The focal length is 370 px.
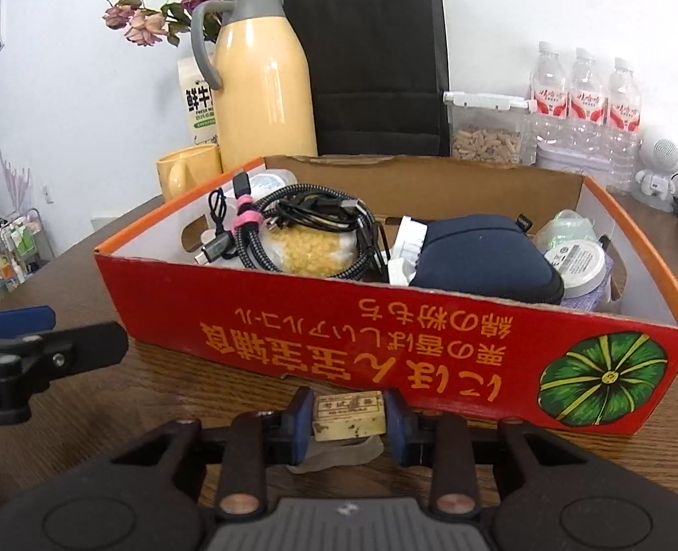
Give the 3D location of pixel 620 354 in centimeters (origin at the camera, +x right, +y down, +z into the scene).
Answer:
(11.0, 2.8, 11.1)

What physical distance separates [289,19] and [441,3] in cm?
24.0

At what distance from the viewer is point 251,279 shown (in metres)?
0.16

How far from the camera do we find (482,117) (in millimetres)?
436

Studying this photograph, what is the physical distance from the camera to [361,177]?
0.36m

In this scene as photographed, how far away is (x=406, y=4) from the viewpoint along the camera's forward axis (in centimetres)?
40.6

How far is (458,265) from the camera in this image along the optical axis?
0.17 m

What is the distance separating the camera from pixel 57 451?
15.1cm

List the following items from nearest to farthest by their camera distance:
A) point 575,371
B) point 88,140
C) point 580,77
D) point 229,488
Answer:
point 229,488 < point 575,371 < point 580,77 < point 88,140

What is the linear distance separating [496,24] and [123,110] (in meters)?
0.95

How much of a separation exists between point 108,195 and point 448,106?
3.603 ft

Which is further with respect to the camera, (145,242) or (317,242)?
(145,242)

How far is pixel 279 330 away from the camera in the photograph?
169 mm

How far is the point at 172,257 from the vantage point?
10.65 inches

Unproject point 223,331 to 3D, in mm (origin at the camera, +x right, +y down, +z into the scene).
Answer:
(-61, 29, 186)

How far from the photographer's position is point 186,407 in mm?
181

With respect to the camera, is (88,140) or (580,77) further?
(88,140)

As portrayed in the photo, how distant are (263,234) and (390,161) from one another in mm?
167

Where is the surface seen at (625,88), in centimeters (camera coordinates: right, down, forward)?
(43.3, -30.2, 38.2)

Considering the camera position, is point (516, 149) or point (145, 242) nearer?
point (145, 242)

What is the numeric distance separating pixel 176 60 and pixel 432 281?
871mm

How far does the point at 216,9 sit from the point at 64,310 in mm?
399

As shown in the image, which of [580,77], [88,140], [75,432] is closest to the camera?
[75,432]
